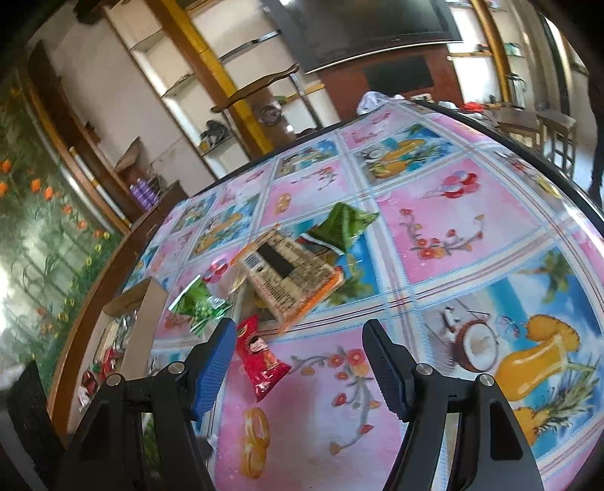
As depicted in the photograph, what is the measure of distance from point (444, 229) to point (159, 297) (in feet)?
1.17

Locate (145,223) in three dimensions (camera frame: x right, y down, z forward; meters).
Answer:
(-0.994, -0.246, 1.263)

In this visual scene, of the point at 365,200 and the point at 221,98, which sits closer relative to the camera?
the point at 365,200

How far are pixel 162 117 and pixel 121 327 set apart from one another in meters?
1.66

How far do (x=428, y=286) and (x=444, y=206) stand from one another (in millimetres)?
87

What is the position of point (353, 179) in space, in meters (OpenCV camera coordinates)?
(0.072, -0.106, 0.284)

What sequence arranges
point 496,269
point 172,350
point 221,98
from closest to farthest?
point 496,269 → point 172,350 → point 221,98

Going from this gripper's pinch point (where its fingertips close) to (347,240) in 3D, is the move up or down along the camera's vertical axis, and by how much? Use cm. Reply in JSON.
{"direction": "up", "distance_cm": 5.4}

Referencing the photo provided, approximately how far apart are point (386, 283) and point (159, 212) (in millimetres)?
1573

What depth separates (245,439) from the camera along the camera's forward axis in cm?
12.3

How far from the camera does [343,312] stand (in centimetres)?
16.4

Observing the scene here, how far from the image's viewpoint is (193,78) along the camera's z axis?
102.9 centimetres

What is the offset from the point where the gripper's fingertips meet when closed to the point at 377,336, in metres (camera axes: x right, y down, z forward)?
(0.033, -0.004, -0.036)

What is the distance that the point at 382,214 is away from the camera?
21.4 cm

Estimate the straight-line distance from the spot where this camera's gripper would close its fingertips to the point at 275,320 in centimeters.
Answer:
6.4

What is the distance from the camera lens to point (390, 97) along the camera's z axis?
1152mm

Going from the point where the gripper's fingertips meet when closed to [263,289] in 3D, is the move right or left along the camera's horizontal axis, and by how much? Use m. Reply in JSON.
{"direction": "left", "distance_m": 0.030}

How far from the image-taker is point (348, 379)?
0.13 m

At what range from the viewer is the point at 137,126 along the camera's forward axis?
123.5cm

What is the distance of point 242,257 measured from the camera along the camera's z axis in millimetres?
234

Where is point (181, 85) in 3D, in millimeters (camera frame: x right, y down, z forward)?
(-749, -1127, 1026)

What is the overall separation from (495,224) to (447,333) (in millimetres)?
102

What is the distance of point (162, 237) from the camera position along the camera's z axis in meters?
0.52

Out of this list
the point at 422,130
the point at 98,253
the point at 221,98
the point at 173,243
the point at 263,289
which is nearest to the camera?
the point at 263,289

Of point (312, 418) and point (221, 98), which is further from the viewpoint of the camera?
point (221, 98)

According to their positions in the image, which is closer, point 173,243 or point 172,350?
point 172,350

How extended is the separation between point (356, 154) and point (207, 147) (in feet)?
4.20
